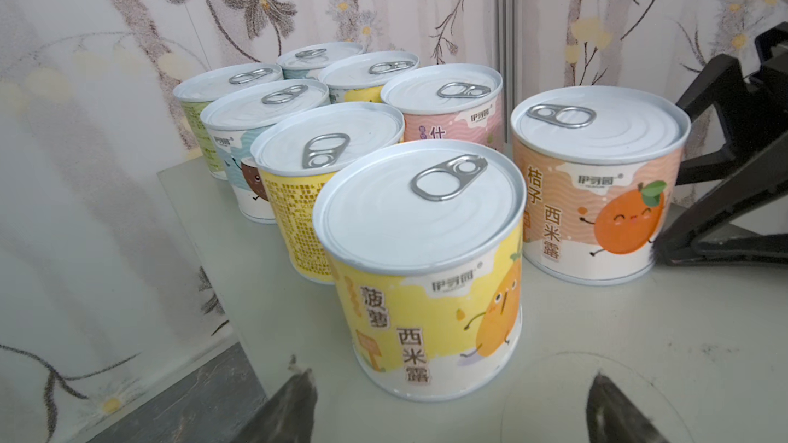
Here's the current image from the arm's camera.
how far do the fingers have to go forward to get to the yellow can @ column 419, row 214
(Unit: cm)
4.5 centimetres.
would 20 centimetres of forward travel leave the gripper short of the pink can @ column 444, row 97
True or false?
False.
How far do I shift left or right to line up with the pink can @ column 444, row 97 in cm?
0.1 centimetres right.
What's the left-right separation from the fingertips to the yellow can @ column 419, row 214 in cm?
0.8 centimetres left.
